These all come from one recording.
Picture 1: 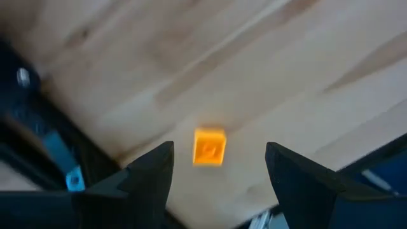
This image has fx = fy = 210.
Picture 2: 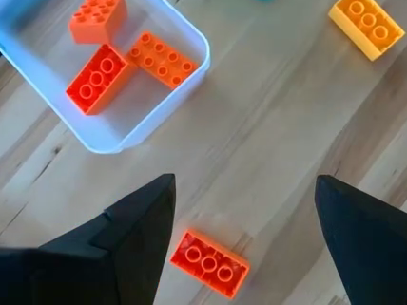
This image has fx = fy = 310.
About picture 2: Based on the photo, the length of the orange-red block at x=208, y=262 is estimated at 0.07 meters.
